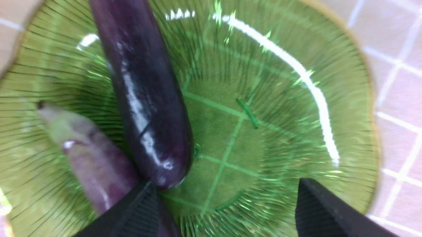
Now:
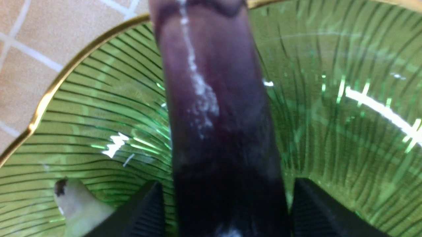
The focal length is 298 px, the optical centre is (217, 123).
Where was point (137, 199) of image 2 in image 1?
on the gripper
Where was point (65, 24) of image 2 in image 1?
out of view
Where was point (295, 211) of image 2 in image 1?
on the gripper
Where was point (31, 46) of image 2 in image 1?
out of view
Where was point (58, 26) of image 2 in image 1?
out of view
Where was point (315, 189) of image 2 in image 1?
on the gripper
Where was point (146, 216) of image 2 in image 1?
on the gripper
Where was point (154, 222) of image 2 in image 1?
on the gripper
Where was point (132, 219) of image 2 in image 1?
on the gripper
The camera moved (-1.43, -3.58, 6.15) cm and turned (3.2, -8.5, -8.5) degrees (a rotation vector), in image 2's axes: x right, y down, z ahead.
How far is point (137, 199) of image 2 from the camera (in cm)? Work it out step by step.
Same point in image 1: it moves with the camera, so can't triangulate
Estimated depth ~ 9.8 cm
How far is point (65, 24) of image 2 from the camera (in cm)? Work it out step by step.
Same point in image 1: out of view, so can't triangulate
Estimated depth ~ 13.8 cm
